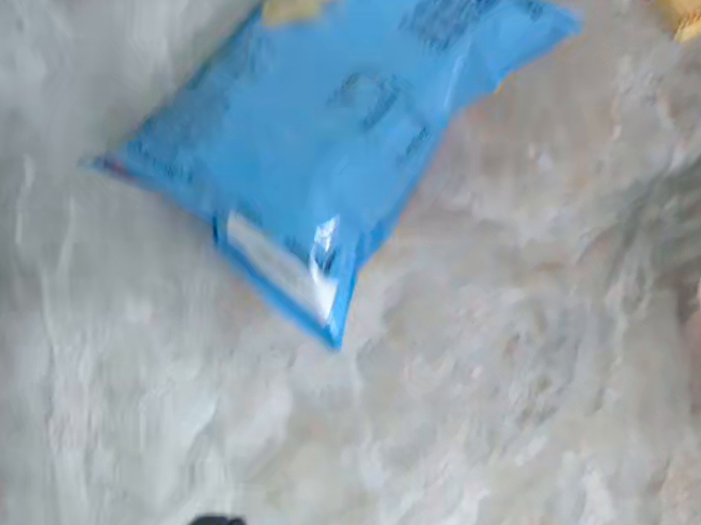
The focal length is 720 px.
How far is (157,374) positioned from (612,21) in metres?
0.317

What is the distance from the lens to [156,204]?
17.07 inches

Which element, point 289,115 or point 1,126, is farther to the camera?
point 1,126

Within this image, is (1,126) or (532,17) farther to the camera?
(1,126)

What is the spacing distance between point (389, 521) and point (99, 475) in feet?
0.447

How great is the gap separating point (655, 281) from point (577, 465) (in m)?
0.099

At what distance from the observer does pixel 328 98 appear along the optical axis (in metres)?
0.355

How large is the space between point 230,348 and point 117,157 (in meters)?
0.107

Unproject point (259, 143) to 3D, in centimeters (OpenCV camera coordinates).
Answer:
(-3.9, -5.4, 35.8)

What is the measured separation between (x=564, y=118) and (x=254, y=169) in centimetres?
17.9

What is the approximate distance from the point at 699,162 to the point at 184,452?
30.5cm

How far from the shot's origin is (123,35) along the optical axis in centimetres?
47.3

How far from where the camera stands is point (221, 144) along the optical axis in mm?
365

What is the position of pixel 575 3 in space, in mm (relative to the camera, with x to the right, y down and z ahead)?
(143, -156, 430)

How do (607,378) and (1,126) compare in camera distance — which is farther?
(1,126)

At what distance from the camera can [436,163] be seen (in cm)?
41.3

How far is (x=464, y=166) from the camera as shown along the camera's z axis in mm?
410

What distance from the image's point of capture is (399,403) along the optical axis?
0.379 meters

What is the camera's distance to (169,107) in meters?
0.393

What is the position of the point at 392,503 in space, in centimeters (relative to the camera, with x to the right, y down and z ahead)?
(2.5, 10.4, 36.7)

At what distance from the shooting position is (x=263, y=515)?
377mm
